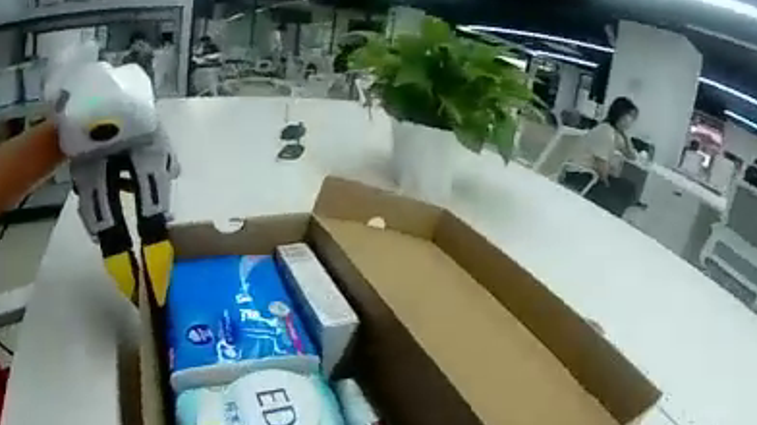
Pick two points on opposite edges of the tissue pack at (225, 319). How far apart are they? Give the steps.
True size: about 9.6 cm
Endpoints: (167, 328), (297, 309)
Size in the image = sqrt((297 - 167)^2 + (328 - 309)^2) = 131 px
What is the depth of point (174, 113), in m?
1.21
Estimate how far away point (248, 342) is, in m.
0.26
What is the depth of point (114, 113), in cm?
23.8
